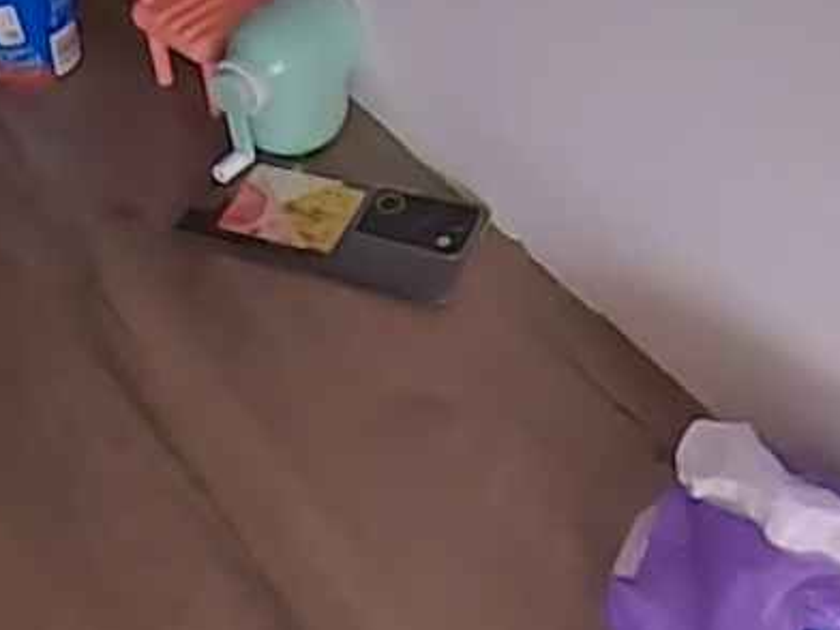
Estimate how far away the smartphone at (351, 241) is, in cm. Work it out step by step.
Opposite edges: (187, 209), (465, 266)
True span parallel to the image plane ~ 15.8 cm
Apparent span = sqrt((465 - 187)**2 + (266 - 209)**2) = 284 px
Focal length ~ 1330 px
Depth = focal length * true span / apparent span = 1330 * 15.8 / 284 = 74.0 cm
